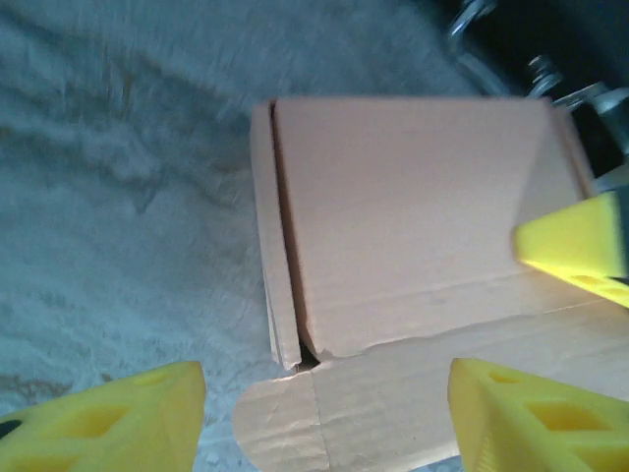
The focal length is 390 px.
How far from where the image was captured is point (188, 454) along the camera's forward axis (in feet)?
0.28

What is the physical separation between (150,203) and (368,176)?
8.9 cm

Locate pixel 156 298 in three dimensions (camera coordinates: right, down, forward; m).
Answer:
(-0.064, 0.024, 0.151)

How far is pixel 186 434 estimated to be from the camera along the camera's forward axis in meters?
0.08

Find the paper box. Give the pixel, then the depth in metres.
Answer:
(413, 226), 0.156 metres

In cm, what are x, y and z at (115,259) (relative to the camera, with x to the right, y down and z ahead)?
(-7.7, 0.9, 14.5)

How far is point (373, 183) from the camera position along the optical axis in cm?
15.6

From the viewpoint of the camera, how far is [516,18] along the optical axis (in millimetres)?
284

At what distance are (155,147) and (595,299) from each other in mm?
205

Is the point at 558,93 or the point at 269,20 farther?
the point at 558,93

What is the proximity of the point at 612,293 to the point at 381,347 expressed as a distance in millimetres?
102

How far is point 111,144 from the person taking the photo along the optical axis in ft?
0.50

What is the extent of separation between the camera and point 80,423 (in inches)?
2.75

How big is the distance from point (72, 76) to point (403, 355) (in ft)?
0.53

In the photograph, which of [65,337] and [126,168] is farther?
[126,168]

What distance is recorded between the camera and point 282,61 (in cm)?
20.5

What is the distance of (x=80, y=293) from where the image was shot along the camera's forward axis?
5.39 inches

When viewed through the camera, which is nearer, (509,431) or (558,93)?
(509,431)
